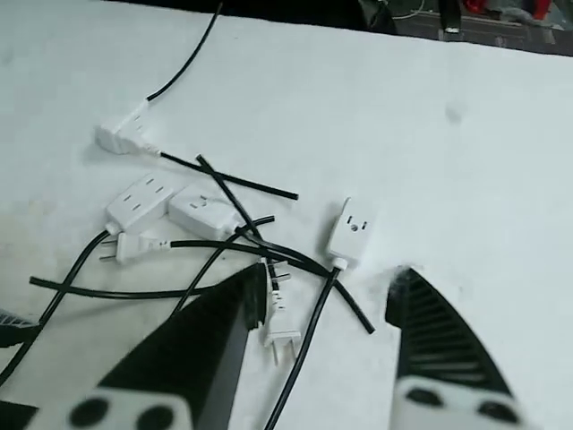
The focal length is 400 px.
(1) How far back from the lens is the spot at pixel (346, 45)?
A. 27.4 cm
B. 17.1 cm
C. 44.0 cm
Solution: C
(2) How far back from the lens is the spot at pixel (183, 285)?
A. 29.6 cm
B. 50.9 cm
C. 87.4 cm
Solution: A
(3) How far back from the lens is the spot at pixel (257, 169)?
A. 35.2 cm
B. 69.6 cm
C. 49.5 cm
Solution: A
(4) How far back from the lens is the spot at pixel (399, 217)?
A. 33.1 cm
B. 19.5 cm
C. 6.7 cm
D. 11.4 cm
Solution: A
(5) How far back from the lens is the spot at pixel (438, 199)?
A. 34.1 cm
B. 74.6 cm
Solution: A
